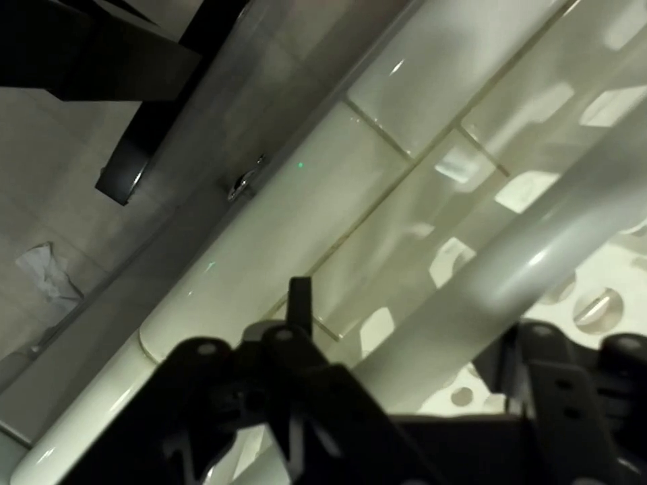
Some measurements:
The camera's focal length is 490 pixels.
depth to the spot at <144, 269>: 0.59 meters
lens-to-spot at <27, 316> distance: 1.30 meters
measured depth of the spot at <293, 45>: 1.11 meters
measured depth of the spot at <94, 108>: 1.13 meters
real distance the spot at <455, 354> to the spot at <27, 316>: 1.45 meters
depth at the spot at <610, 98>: 0.21 meters
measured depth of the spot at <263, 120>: 1.16 meters
